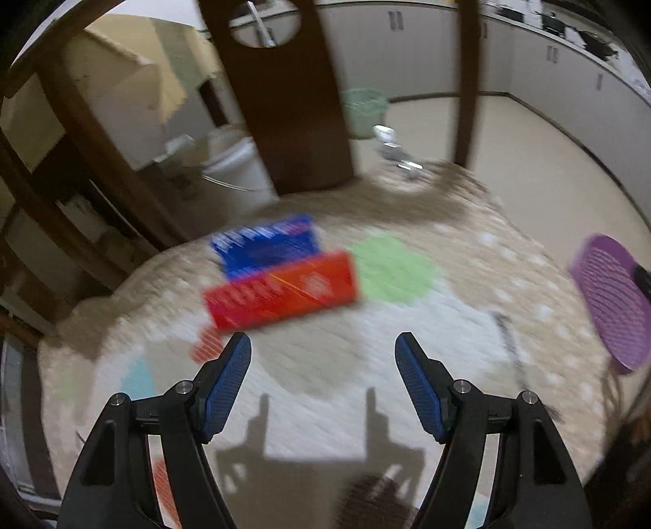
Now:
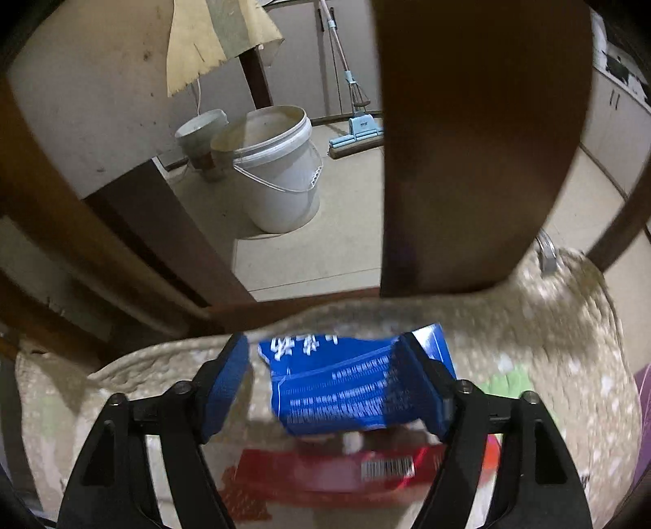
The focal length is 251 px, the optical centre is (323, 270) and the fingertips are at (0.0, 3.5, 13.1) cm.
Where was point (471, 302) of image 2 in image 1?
[337, 195]
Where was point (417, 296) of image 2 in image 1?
[298, 196]
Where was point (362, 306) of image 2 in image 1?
[266, 205]
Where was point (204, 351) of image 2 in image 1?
[186, 253]
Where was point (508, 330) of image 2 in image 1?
[371, 211]
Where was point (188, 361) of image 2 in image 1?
[178, 262]
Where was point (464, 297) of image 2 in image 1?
[329, 192]
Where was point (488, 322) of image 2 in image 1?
[353, 207]
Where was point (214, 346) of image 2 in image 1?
[191, 248]
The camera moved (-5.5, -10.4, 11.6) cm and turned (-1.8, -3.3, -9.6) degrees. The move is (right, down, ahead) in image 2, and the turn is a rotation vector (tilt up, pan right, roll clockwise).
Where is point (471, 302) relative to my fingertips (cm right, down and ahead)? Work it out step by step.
Same point in image 1: (337, 195)
Lens distortion: too large to triangulate
Depth by eye: about 13.8 cm
Right of the camera: about 9.3 cm
Down from the camera: about 2.0 cm
From the fingertips = (right, down, depth) - fingertips = (9.3, 2.0, 13.8) - (0.0, 3.5, 13.1) = (9.3, -1.5, 0.7) cm
Is that point where the fingertips would close? no
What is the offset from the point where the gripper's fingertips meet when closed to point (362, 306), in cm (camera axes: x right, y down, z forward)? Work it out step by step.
Same point in image 1: (266, 205)
Lens distortion: small
Corrected for the turn = (266, 205) rotated by (1.8, 3.3, 9.6) degrees = (293, 190)
Parallax in y = 190 - 306 = -116 px
Pixels from centre = 190 - 270 = -80 px
Depth = (focal length * move down - pixels from centre * move ahead) / parallax = (251 * (-10.4) - (-80) * 11.6) / (-116) = (-2610.4 - (-928)) / (-116) = -1682.4 / (-116) = 14.5 cm
Right of the camera = (x - centre x) * depth / focal length = (362 - 323) * 14.5 / 251 = 2.3 cm
Down from the camera = (y - centre y) * depth / focal length = (306 - 270) * 14.5 / 251 = 2.1 cm
From the fingertips = (right, down, depth) - fingertips = (2.3, 2.1, 14.5) - (0.0, 3.5, 13.1) = (2.3, -1.4, 1.4) cm
Is that point where the fingertips would close? no
